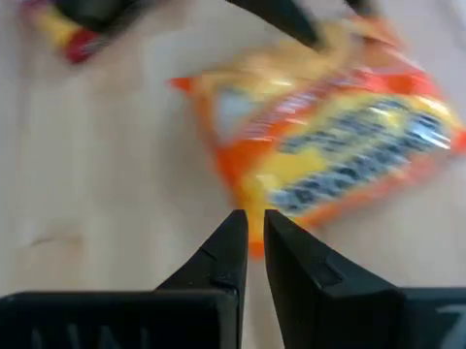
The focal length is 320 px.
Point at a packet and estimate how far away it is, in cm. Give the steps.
Pixel: (333, 136)
Edge pixels: (218, 167), (424, 72)
Span in the image = sqrt((424 - 218)^2 + (167 - 72)^2) = 227 px
True span: about 12.2 cm
Distance from the camera = focal length * true span / span in the image = 320 * 12.2 / 227 = 17.2 cm
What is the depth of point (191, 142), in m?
0.199
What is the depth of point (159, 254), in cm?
17.6
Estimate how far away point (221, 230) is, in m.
0.087
